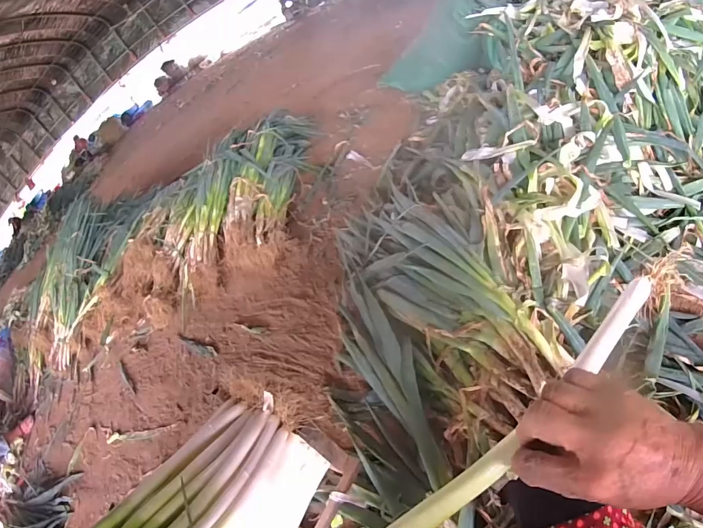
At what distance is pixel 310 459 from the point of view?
0.751 m

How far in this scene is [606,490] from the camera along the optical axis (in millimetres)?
184

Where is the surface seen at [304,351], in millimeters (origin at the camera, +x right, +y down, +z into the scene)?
(-156, 282, 1345)

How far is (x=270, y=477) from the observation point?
64.9 cm

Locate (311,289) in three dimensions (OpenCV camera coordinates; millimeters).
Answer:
(-150, 92, 1546)

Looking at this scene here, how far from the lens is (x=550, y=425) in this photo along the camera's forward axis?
220 millimetres

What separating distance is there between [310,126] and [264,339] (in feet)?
5.008

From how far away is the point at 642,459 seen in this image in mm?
188

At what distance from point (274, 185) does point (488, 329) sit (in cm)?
138.5

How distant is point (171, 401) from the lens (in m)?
1.552

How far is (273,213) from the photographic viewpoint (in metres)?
1.860

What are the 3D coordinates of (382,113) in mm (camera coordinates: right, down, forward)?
(158, -898, 2370)

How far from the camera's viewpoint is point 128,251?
88.29 inches

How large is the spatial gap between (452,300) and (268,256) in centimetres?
90.3

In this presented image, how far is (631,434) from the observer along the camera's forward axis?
19.6cm
